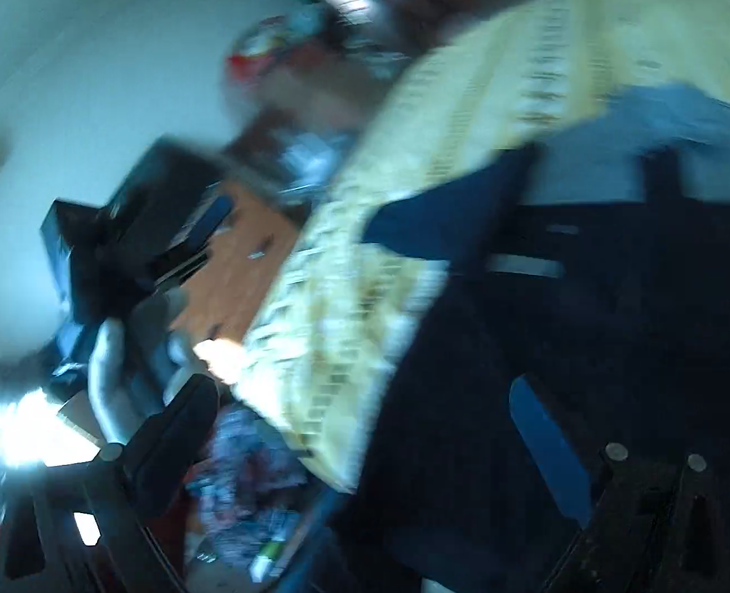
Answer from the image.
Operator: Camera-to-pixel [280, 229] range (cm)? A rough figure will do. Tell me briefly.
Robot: I'd estimate 145 centimetres.
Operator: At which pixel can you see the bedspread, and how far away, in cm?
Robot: [560, 44], 48 centimetres
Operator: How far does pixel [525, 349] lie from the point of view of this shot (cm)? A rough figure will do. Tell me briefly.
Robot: Somewhere near 27 centimetres.
